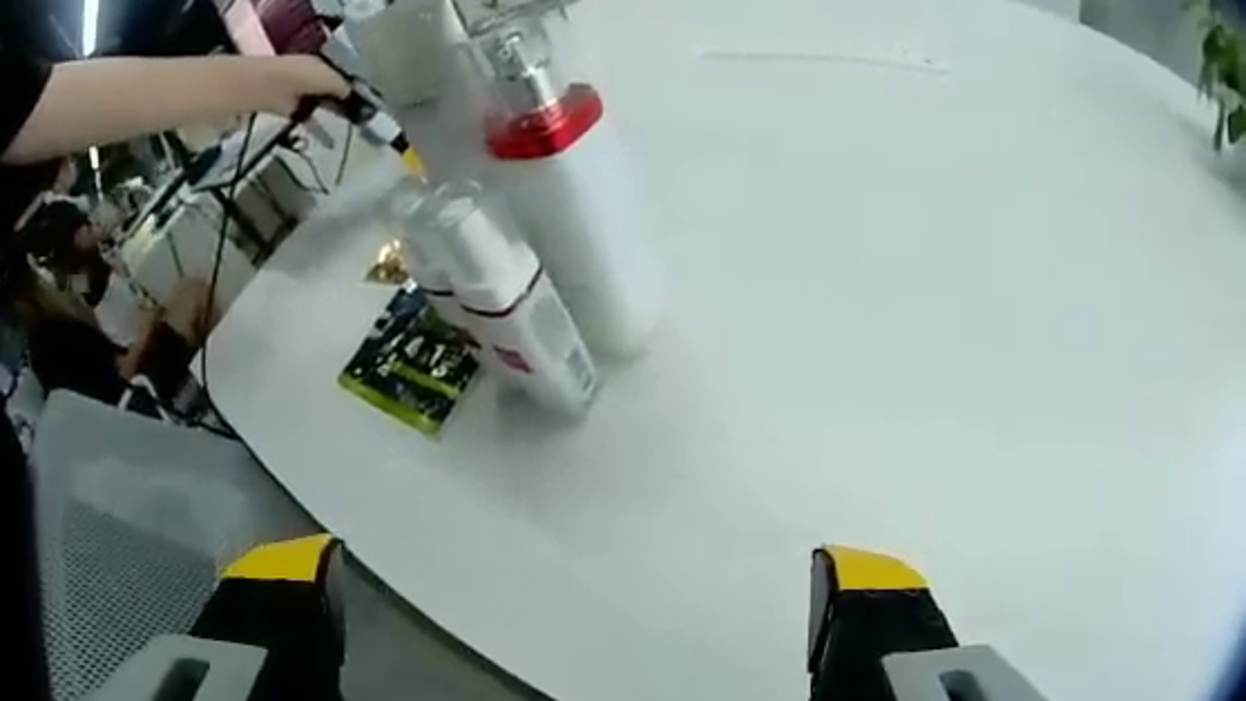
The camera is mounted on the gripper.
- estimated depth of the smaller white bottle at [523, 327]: 171 mm
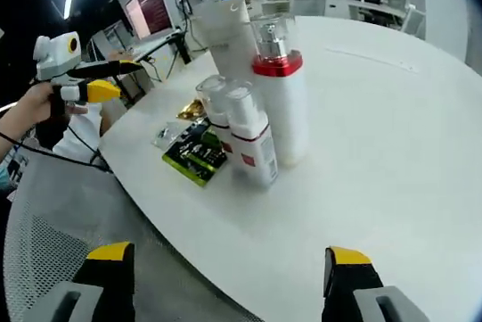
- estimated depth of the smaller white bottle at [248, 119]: 142 mm
